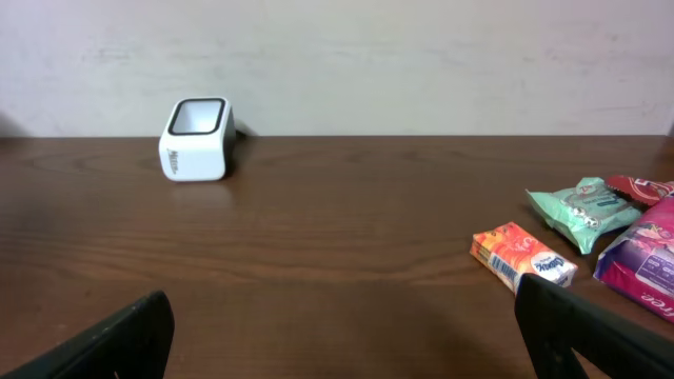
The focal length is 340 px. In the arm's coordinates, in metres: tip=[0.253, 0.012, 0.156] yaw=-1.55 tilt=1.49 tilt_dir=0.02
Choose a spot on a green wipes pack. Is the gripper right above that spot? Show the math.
Green wipes pack: at (583, 210)
Spot straight below the gripper: below the picture
Gap right in the picture ≈ 0.258 m
Gap up in the picture ≈ 0.232 m
Picture right, in the arm's axes = (cos(yaw), sin(yaw)) = (cos(-1.55), sin(-1.55)) = (0.021, -1.000)
Picture up, in the arm's axes = (-sin(yaw), cos(yaw)) = (1.000, 0.021)
Move = gap right * picture right + gap up * picture up = 0.258 * (0.021, -1.000) + 0.232 * (1.000, 0.021) = (0.237, -0.253) m
Target = tip + move = (0.253, 0.012) + (0.237, -0.253) = (0.490, -0.241) m
Length of the move = sqrt(0.237^2 + (-0.253)^2) = 0.347 m
Lined up (within 0.02 m)? 0.347 >= 0.02, so no
